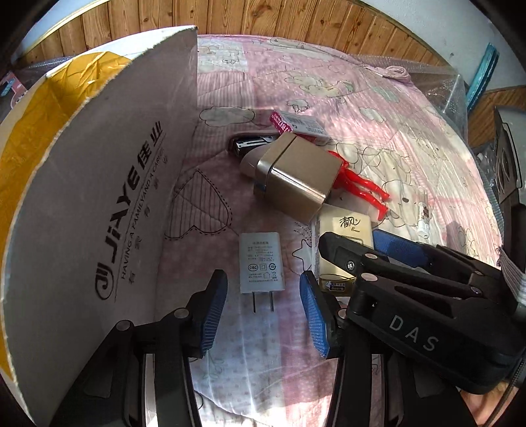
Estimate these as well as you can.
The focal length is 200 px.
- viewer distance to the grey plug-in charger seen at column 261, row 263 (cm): 13.8
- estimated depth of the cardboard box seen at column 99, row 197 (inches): 2.4
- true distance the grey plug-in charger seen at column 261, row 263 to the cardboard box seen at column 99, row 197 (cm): 10.7
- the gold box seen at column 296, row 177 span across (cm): 5.3
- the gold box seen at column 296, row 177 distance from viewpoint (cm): 13.1
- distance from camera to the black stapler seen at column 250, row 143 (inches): 7.2
